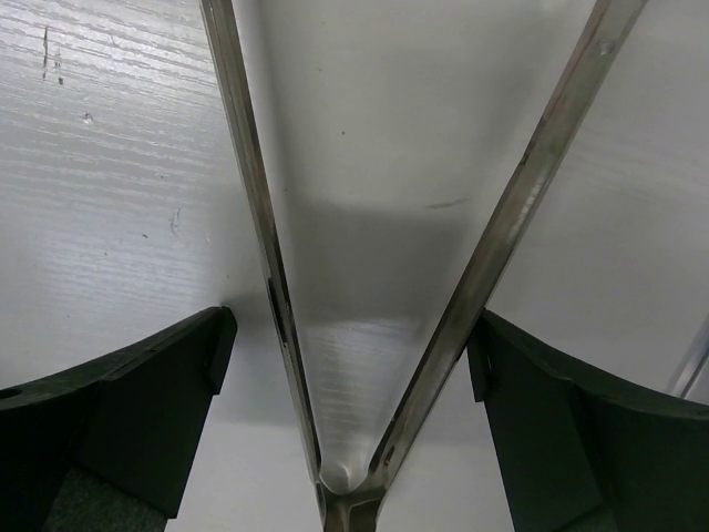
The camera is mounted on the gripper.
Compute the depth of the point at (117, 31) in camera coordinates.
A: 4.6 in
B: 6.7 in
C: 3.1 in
A
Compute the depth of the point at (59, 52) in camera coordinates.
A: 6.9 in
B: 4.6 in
B
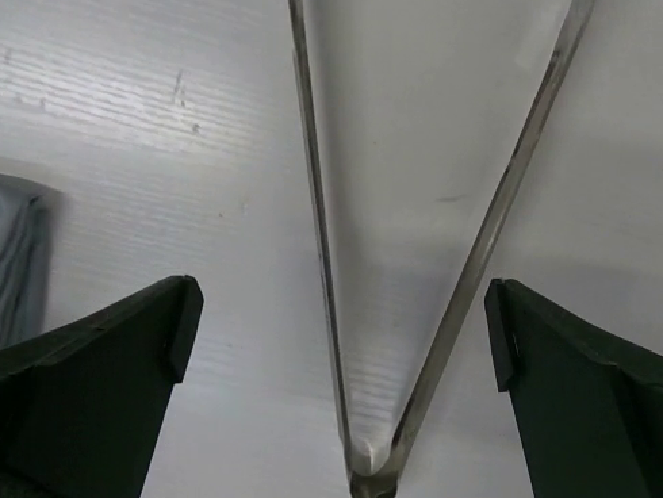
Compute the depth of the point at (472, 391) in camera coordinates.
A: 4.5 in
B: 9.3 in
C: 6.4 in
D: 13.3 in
B
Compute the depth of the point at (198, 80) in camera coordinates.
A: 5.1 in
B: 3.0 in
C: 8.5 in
C
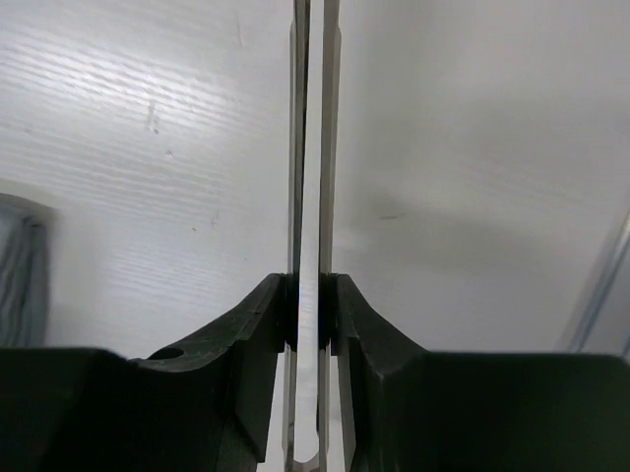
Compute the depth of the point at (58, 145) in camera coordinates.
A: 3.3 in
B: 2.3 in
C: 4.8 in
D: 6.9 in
D
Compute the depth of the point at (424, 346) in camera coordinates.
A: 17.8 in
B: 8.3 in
B
